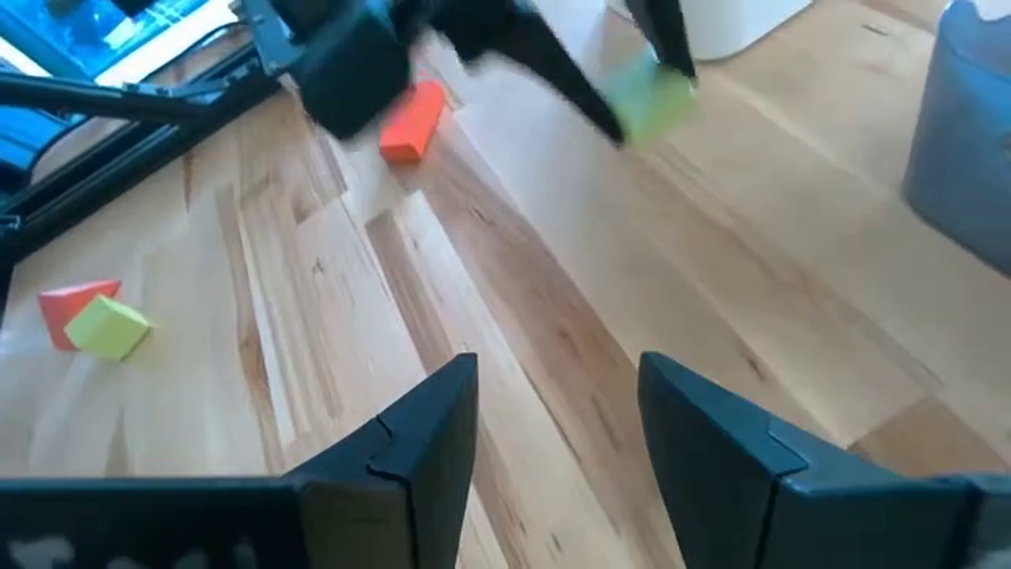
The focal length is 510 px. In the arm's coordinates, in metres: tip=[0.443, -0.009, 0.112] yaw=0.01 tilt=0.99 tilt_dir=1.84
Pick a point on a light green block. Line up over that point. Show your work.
Light green block: pixel (106, 331)
Spot straight below the gripper: (651, 489)
Gap right in the image: about -0.338 m
Gap up in the image: about 0.115 m
Image right, in the arm's axes = (cos(yaw), sin(yaw)) = (cos(0.01), sin(0.01)) = (1.000, 0.010)
Image up, in the arm's axes = (-sin(yaw), cos(yaw)) = (-0.010, 1.000)
Move = gap right * image right + gap up * image up = -0.338 * (1.000, 0.010) + 0.115 * (-0.010, 1.000) = (-0.339, 0.112) m
Goal = tip + move = (0.443, -0.009) + (-0.339, 0.112) = (0.104, 0.103) m
Length of the move = sqrt((-0.339)^2 + 0.112^2) = 0.357 m
Lined up to begin with (within 0.02 m)? 0.357 >= 0.02, so no
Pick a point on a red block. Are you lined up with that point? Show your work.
Red block: pixel (408, 128)
Spot straight below the gripper: (651, 489)
Gap right in the image: about -0.126 m
Gap up in the image: about 0.236 m
Image right, in the arm's axes = (cos(yaw), sin(yaw)) = (cos(0.01), sin(0.01)) = (1.000, 0.010)
Image up, in the arm's axes = (-sin(yaw), cos(yaw)) = (-0.010, 1.000)
Move = gap right * image right + gap up * image up = -0.126 * (1.000, 0.010) + 0.236 * (-0.010, 1.000) = (-0.128, 0.235) m
Goal = tip + move = (0.443, -0.009) + (-0.128, 0.235) = (0.315, 0.226) m
Length of the move = sqrt((-0.128)^2 + 0.235^2) = 0.268 m
Lined up (within 0.02 m)? 0.268 >= 0.02, so no
